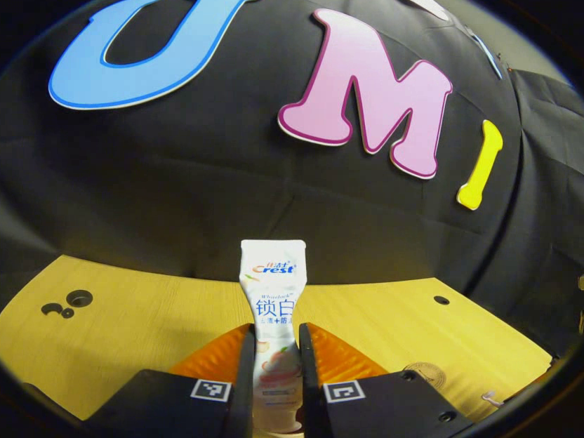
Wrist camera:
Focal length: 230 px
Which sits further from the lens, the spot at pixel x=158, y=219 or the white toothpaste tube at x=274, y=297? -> As for the white toothpaste tube at x=274, y=297 and the spot at pixel x=158, y=219, the farther away is the spot at pixel x=158, y=219.
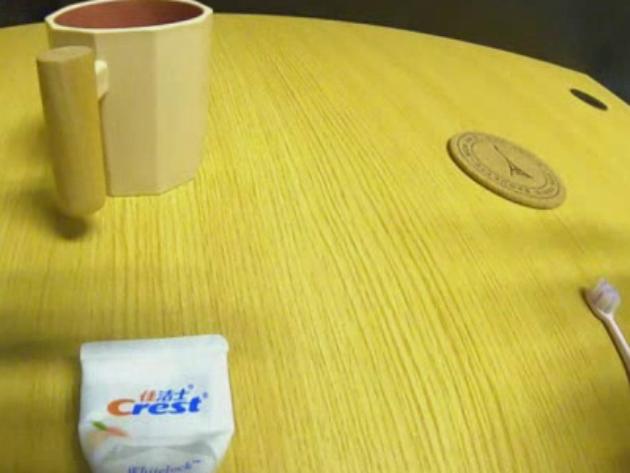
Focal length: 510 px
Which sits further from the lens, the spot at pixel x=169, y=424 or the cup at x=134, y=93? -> As for the cup at x=134, y=93 and the spot at pixel x=169, y=424, the farther away is the cup at x=134, y=93.
